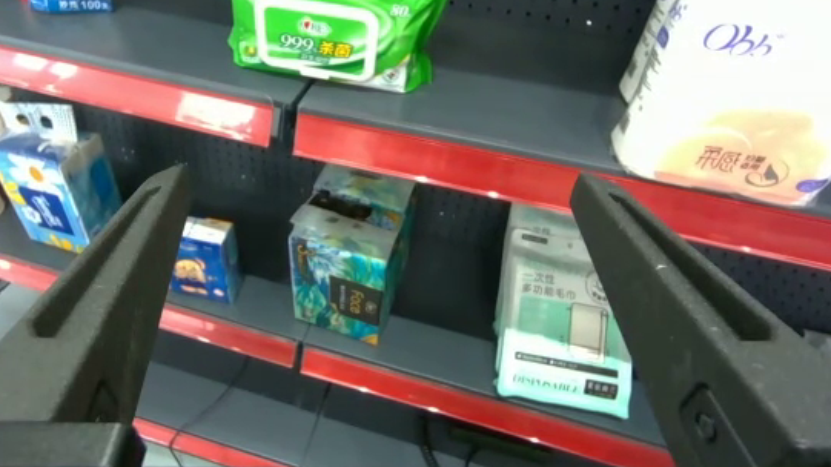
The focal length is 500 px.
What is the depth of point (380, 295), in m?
0.639
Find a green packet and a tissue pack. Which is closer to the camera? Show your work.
Green packet: pixel (335, 16), depth ~ 43.9 cm
Tissue pack: pixel (205, 277), depth ~ 70.5 cm
Depths: 43.9 < 70.5
Closer to the camera: green packet
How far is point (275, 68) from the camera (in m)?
0.492
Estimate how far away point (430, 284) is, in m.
0.801
